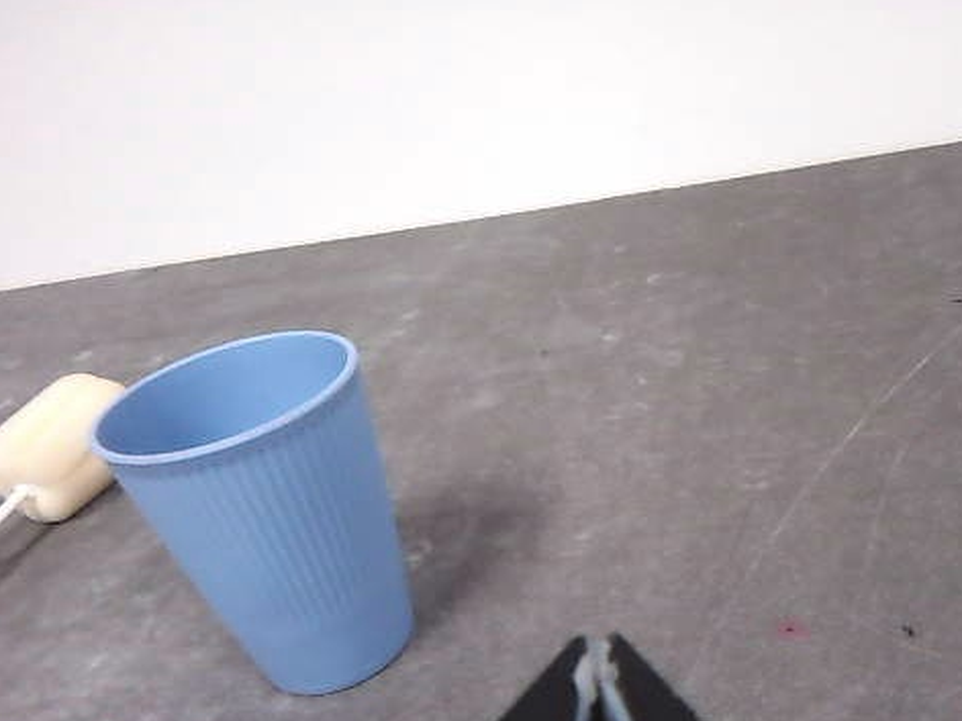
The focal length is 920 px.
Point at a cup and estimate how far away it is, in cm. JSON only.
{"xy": [244, 448], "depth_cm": 25.5}
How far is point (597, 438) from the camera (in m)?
0.429
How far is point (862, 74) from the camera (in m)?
0.680
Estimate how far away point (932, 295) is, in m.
0.480
